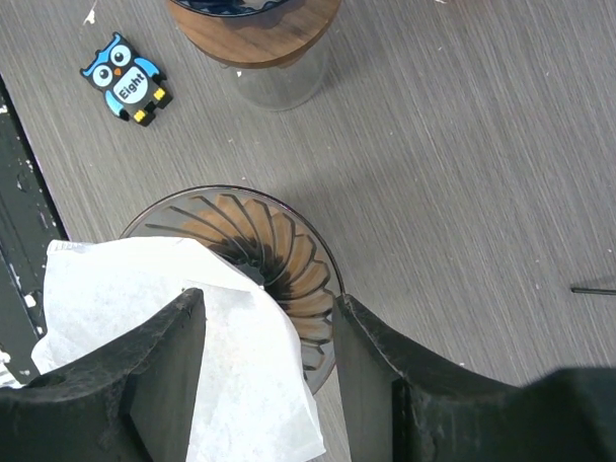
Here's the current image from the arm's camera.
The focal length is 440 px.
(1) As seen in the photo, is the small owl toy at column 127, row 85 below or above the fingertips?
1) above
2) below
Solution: 1) above
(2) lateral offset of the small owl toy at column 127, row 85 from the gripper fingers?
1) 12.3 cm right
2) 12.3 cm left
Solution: 2) 12.3 cm left
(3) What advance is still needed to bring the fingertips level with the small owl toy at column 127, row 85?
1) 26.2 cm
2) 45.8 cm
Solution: 1) 26.2 cm
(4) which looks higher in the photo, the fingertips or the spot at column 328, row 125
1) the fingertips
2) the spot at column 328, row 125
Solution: 2) the spot at column 328, row 125
